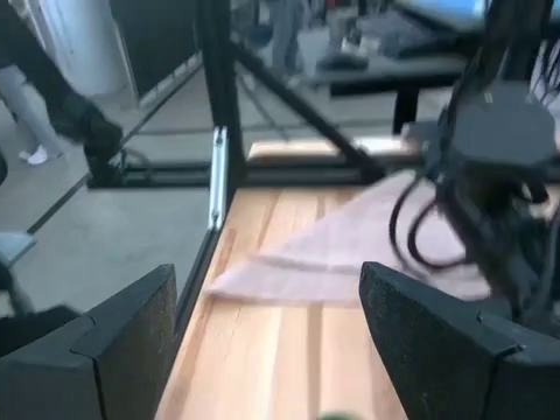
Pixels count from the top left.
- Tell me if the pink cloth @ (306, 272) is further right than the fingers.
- yes
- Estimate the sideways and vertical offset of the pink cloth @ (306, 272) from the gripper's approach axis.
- 7.5cm right; 16.8cm down
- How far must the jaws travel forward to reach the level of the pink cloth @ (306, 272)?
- 29.6cm
